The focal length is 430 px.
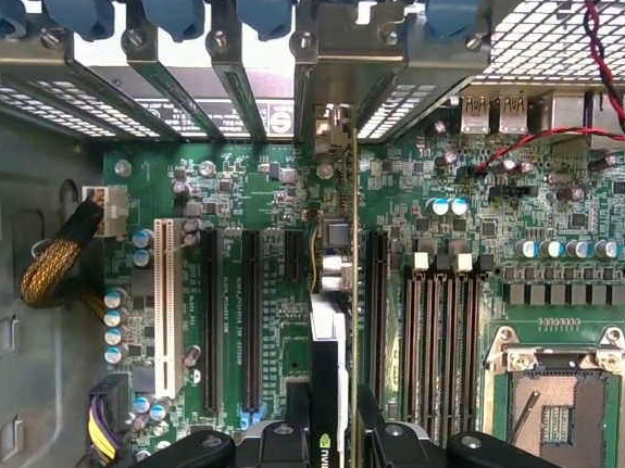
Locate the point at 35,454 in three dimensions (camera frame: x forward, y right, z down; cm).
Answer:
(16.7, -11.2, 9.0)

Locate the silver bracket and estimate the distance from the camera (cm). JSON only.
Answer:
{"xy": [334, 74], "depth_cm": 11.0}

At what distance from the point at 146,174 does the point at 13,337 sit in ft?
0.305

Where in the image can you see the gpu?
(330, 341)

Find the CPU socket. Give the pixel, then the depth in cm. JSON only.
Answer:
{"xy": [560, 406], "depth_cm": 22.2}

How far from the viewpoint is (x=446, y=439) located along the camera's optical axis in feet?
0.715

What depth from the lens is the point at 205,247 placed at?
21.0 cm

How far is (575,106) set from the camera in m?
0.189

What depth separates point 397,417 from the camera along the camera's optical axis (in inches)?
8.59

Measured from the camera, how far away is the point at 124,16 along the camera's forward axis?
3.90 inches

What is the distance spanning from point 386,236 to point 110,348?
147mm

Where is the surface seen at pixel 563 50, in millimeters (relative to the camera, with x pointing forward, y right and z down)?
(148, 86, -63)

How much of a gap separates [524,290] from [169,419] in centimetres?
19.2

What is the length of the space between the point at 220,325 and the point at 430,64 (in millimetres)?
160

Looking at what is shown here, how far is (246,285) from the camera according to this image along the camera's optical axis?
0.213m

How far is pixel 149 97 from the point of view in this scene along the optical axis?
0.436ft

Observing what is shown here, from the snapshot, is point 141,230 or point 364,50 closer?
point 364,50

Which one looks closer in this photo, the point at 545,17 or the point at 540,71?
the point at 545,17

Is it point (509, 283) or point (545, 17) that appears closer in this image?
point (545, 17)

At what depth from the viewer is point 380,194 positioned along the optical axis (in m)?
0.216
